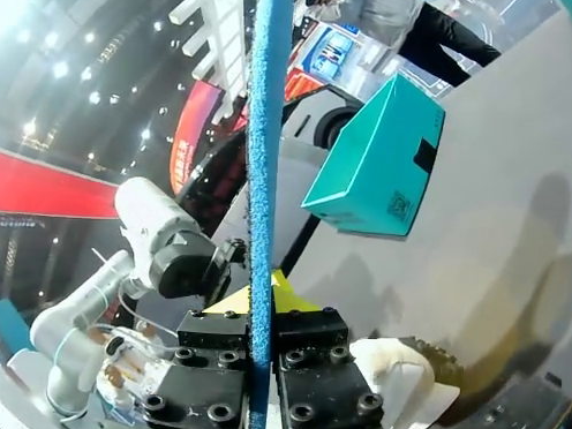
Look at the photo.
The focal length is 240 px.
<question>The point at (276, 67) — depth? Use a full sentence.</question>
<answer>In camera coordinates, the point at (276, 67) has a depth of 6 cm.</answer>
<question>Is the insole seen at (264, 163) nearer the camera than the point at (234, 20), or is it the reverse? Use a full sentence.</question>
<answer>Between the insole seen at (264, 163) and the point at (234, 20), the one more in the foreground is the insole seen at (264, 163).</answer>
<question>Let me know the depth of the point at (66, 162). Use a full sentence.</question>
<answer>In this image, the depth of the point at (66, 162) is roughly 368 cm.</answer>
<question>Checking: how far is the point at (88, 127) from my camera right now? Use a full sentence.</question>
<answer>From the lens, the point at (88, 127) is about 383 cm away.</answer>
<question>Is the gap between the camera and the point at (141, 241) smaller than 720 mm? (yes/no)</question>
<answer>Yes.</answer>
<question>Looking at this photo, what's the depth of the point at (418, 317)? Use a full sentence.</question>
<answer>The distance between the lens and the point at (418, 317) is 27 cm.</answer>
